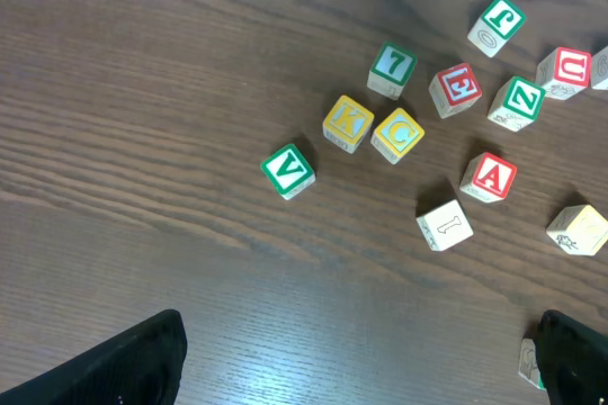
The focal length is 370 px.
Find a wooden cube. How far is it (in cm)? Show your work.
Location: (581, 231)
Endpoints: (562, 249), (597, 212)
Span in the image = √((597 − 562)² + (249 − 212)²) = 51 px
Physical span ≈ 4.0 cm
Distance from the camera = focal length × physical span ÷ span in the image = 370 × 4.0 ÷ 51 = 29.0 cm
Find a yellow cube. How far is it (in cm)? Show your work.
Location: (398, 134)
Endpoints: (383, 122), (410, 149)
Span in the image = √((410 − 383)² + (149 − 122)²) = 38 px
Physical span ≈ 3.0 cm
Distance from the camera = focal length × physical span ÷ span in the image = 370 × 3.0 ÷ 38 = 29.2 cm
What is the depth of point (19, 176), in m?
0.290
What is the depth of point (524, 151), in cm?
32.0
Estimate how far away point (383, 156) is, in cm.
31.2
